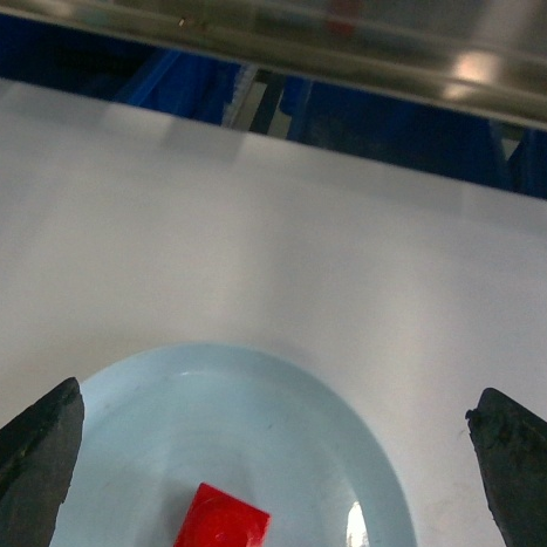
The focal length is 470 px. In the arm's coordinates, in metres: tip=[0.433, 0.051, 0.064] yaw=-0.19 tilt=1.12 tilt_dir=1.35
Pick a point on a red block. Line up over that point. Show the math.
Red block: at (223, 530)
Going straight down, the gripper lands at: (235, 506)
Error right in the picture ~ -0.007 m
Error up in the picture ~ -0.017 m
Picture right, in the arm's axes = (cos(yaw), sin(yaw)) = (cos(-0.19), sin(-0.19)) = (0.982, -0.189)
Picture up, in the arm's axes = (-sin(yaw), cos(yaw)) = (0.189, 0.982)
Move = error right * picture right + error up * picture up = -0.007 * (0.982, -0.189) + (-0.017) * (0.189, 0.982) = (-0.010, -0.015) m
New position = tip + move = (0.433, 0.051) + (-0.010, -0.015) = (0.423, 0.036) m
Distance to move = sqrt((-0.010)**2 + (-0.015)**2) = 0.018 m
Lined up before moving (within 0.02 m)? 0.018 < 0.02, so yes
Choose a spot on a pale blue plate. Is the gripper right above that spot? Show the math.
Pale blue plate: at (182, 416)
Going straight down, the gripper lands at: (235, 506)
Error right in the picture ~ -0.028 m
Error up in the picture ~ 0.040 m
Picture right, in the arm's axes = (cos(yaw), sin(yaw)) = (cos(-0.19), sin(-0.19)) = (0.982, -0.189)
Picture up, in the arm's axes = (-sin(yaw), cos(yaw)) = (0.189, 0.982)
Move = error right * picture right + error up * picture up = -0.028 * (0.982, -0.189) + 0.040 * (0.189, 0.982) = (-0.020, 0.045) m
New position = tip + move = (0.433, 0.051) + (-0.020, 0.045) = (0.413, 0.096) m
Distance to move = sqrt((-0.020)**2 + 0.045**2) = 0.049 m
Lined up (within 0.02 m)? 0.049 >= 0.02, so no
